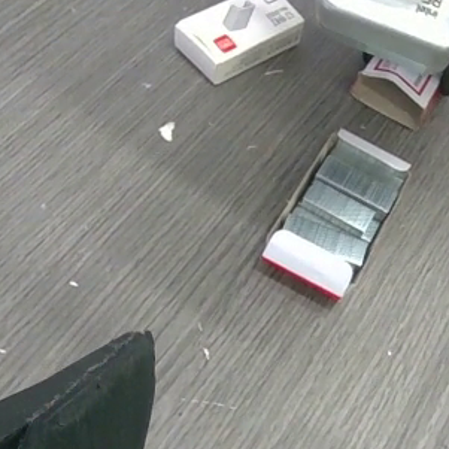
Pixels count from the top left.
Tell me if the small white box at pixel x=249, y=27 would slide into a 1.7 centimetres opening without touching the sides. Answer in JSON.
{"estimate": false}
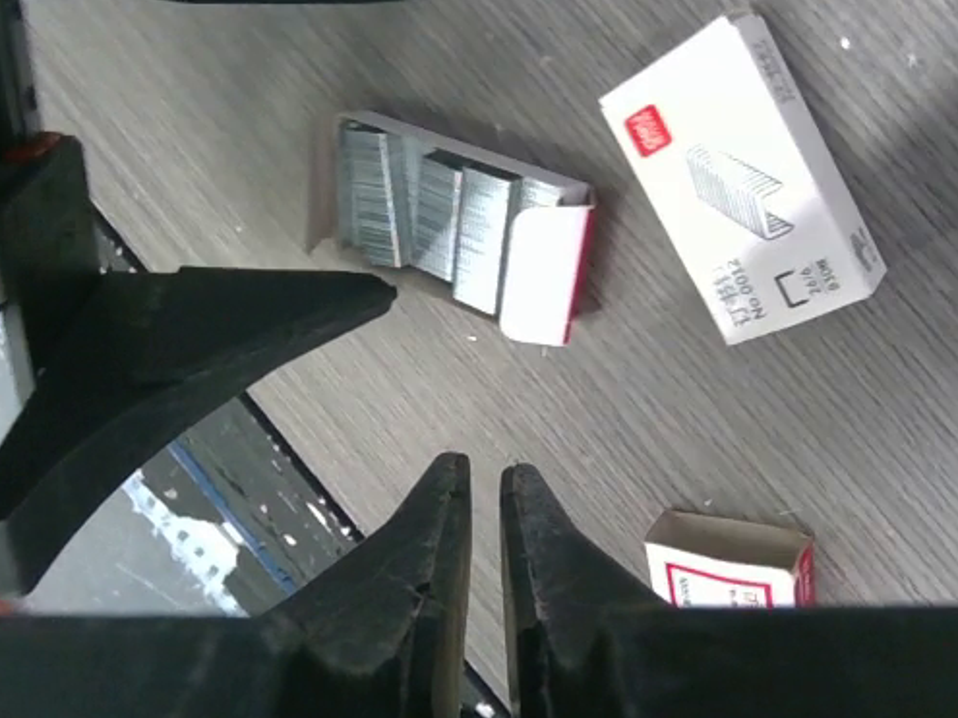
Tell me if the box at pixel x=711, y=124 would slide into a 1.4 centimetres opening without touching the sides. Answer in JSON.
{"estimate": false}
